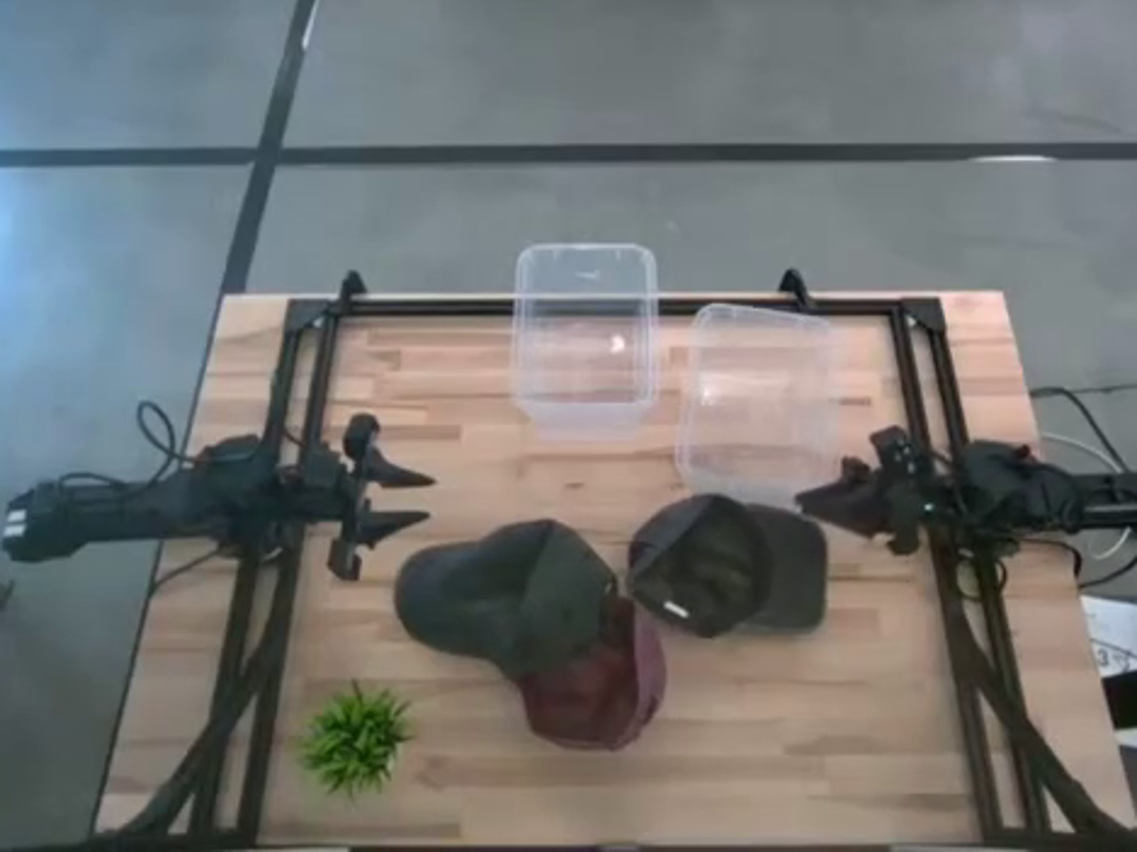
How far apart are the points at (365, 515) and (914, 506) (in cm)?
57.9
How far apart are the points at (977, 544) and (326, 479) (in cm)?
74.6
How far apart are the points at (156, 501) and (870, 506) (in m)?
0.785
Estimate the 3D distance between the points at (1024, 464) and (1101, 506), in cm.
15.0
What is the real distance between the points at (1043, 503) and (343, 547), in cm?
75.9
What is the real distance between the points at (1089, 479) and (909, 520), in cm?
24.7
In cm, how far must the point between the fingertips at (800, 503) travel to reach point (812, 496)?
2.5
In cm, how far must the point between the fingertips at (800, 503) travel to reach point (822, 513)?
3.1
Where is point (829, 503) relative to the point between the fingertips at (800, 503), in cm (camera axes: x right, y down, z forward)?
2.5, -0.3, -2.9
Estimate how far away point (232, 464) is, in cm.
78.8
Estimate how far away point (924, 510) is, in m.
0.854
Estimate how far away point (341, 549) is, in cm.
82.1
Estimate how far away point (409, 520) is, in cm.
86.6
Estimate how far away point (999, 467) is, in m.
0.787
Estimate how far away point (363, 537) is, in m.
0.843
